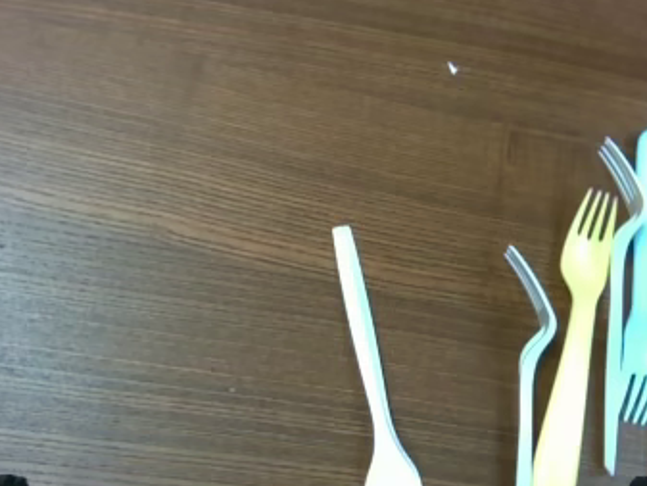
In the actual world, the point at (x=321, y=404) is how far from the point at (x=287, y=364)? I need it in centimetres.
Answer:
2.4
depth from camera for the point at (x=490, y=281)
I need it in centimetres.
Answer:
30.9
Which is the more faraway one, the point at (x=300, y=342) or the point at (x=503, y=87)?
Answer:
point at (x=503, y=87)
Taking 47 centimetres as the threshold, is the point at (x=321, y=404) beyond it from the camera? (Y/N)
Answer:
N
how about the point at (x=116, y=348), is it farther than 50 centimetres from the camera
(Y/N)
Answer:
N
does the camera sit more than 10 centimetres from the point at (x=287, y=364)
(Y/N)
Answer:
Y
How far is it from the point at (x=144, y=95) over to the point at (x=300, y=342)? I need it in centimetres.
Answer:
14.6
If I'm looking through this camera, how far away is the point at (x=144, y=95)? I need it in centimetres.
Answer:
31.7
